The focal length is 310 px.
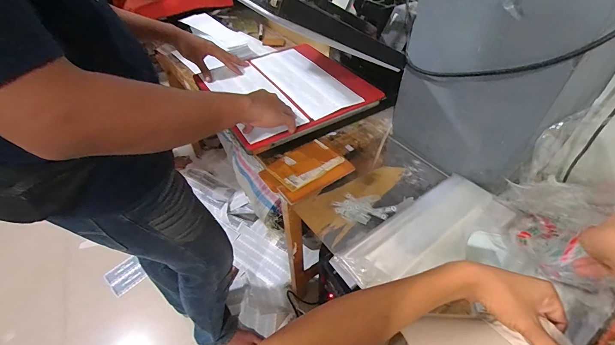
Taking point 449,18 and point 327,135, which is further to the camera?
point 327,135

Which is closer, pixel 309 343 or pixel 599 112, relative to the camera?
pixel 309 343

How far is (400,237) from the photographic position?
581 millimetres

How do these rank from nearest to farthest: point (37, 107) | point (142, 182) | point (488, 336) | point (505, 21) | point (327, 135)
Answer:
point (37, 107) < point (488, 336) < point (505, 21) < point (142, 182) < point (327, 135)

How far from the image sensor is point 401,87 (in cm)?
78.3

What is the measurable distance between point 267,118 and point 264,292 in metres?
0.95

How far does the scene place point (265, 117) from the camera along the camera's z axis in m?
0.57

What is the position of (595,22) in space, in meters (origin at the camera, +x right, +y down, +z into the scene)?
(0.393, -0.205, 0.420)

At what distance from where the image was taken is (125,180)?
0.58 m

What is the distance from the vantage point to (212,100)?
1.541 feet

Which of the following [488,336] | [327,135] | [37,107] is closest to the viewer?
[37,107]

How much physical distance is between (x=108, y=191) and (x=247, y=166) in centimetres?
82.5

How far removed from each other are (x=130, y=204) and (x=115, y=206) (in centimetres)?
2.6

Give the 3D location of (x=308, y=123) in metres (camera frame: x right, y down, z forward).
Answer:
(0.001, -0.113, 0.704)

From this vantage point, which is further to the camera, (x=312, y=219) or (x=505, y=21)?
(x=312, y=219)

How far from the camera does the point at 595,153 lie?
67.3 centimetres

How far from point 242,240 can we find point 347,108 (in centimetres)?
97.8

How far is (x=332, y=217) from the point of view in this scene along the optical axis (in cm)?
64.9

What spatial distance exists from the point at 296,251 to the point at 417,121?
1.810 feet

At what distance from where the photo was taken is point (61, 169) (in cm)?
50.2

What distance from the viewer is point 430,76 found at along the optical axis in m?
0.70

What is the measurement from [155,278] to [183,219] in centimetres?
48.5

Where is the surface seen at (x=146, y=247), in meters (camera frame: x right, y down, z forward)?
(-0.361, 0.169, 0.688)
